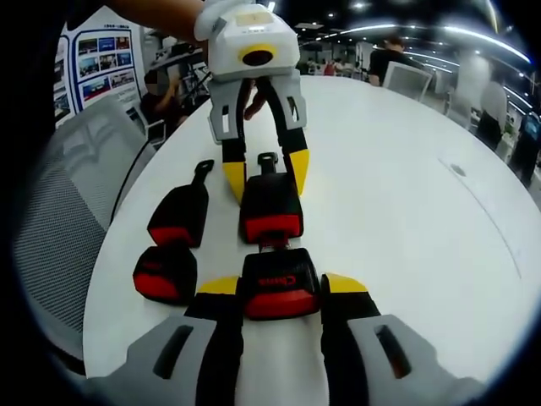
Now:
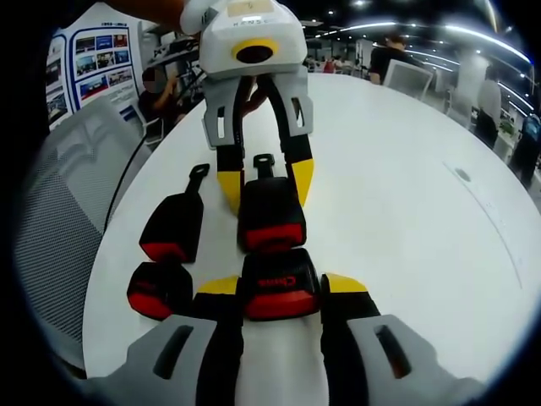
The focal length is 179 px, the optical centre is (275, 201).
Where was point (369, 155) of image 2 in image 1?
[366, 151]
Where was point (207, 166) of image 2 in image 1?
[211, 161]
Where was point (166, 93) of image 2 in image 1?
[169, 95]
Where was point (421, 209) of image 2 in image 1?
[415, 200]
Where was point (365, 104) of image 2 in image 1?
[364, 105]
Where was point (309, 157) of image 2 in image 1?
[305, 148]
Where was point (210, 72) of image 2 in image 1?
[219, 73]
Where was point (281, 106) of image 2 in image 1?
[277, 104]
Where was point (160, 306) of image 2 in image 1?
[166, 286]
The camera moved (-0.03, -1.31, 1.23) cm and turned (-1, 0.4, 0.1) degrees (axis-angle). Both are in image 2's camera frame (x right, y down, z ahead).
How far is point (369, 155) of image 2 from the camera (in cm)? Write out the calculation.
Same point in image 1: (366, 151)
Lens distortion: too large to triangulate
Estimated depth ≈ 23.9 cm
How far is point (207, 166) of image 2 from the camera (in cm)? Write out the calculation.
Same point in image 1: (211, 161)
Lens distortion: small
Without the rotation = (211, 161) rotated by (1, -0.4, -0.1) degrees = (209, 158)
Disparity in y = 158 - 166 = -8 px, too small to triangulate
Estimated depth ≈ 24.0 cm
